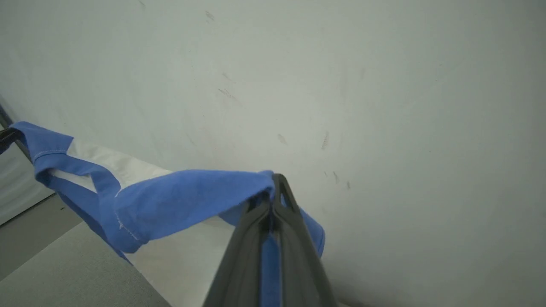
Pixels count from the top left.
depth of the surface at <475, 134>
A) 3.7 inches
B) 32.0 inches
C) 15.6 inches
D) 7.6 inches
D)
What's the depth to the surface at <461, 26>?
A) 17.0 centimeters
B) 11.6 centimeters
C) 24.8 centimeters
A)
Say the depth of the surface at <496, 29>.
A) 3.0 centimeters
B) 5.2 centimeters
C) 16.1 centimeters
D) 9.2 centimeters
C)
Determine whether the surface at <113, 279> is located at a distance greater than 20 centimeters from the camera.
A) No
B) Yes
B)
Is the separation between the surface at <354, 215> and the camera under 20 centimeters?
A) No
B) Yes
A)
